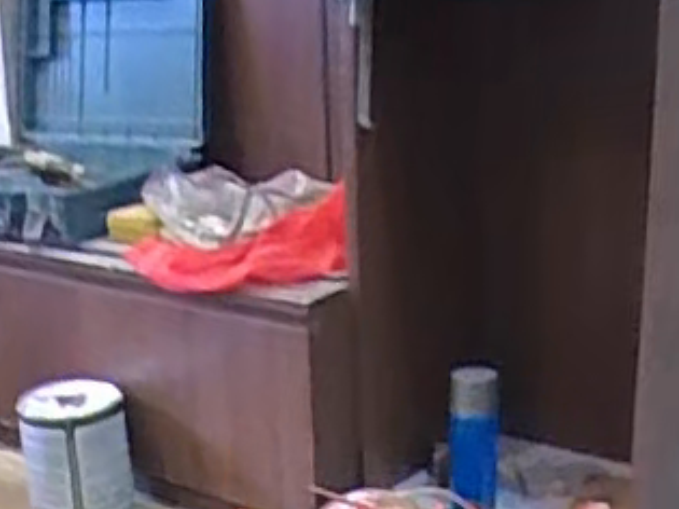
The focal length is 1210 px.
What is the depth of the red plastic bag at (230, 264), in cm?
175.5
